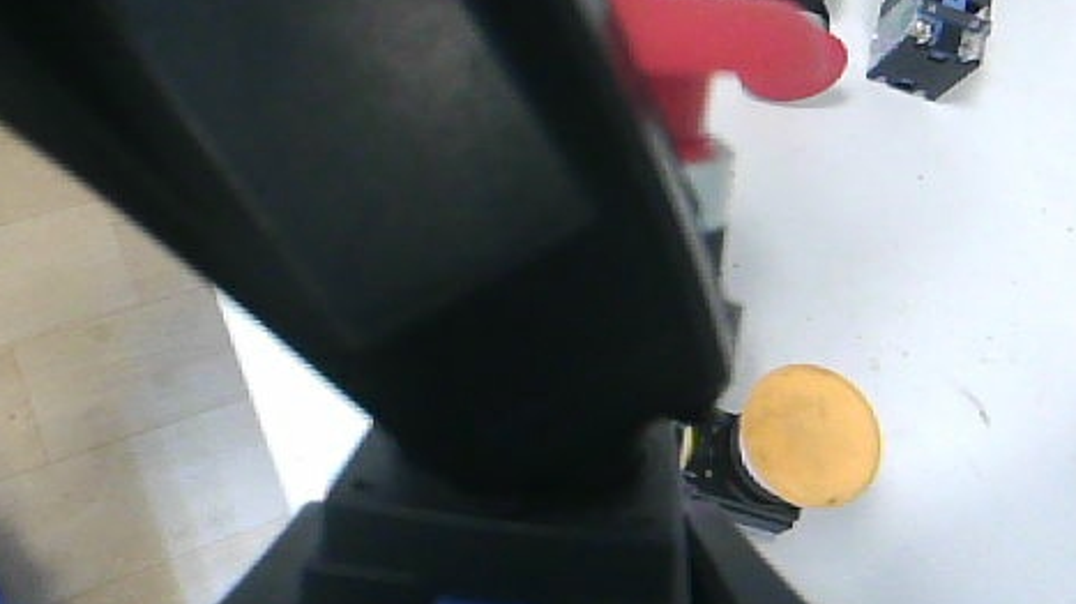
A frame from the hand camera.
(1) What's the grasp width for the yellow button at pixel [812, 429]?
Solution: About 36 mm, judging by the image.
